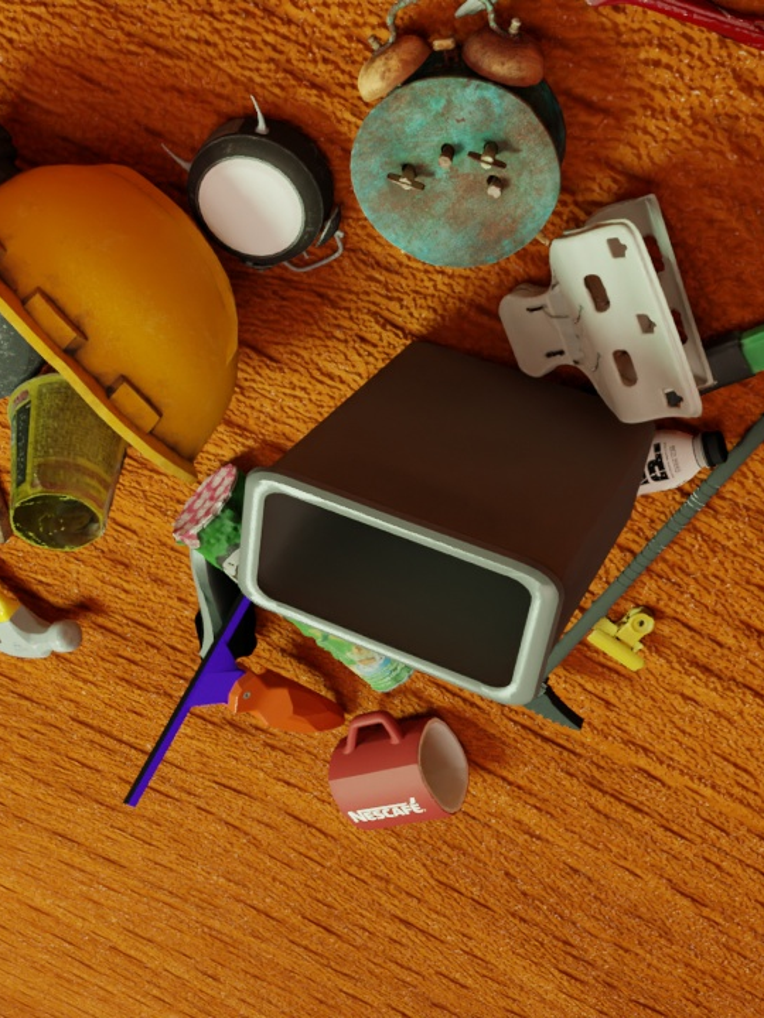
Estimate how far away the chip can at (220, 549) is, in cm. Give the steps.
Opposite edges: (204, 480), (387, 692)
Actual span across the view ≈ 22.2 cm
Apparent span = √((387 - 204)² + (692 - 480)²) = 280 px
Focal length ≈ 1300 px
Distance from the camera = focal length × actual span / apparent span = 1300 × 22.2 / 280 = 103.1 cm
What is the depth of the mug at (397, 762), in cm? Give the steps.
Opposite edges: (328, 769), (468, 769)
Actual span across the view ≈ 12.5 cm
Apparent span = 468 - 328 = 140 px
Distance from the camera = focal length × actual span / apparent span = 1300 × 12.5 / 140 = 116.1 cm
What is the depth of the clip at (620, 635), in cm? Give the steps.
Opposite edges: (591, 630), (645, 666)
Actual span across the view ≈ 5.1 cm
Apparent span = √((645 - 591)² + (666 - 630)²) = 65 px
Distance from the camera = focal length × actual span / apparent span = 1300 × 5.1 / 65 = 102.0 cm
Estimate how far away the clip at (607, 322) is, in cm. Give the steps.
Opposite edges: (614, 203), (683, 418)
Actual span across the view ≈ 13.9 cm
Apparent span = √((683 - 614)² + (418 - 203)²) = 226 px
Distance from the camera = focal length × actual span / apparent span = 1300 × 13.9 / 226 = 80.0 cm
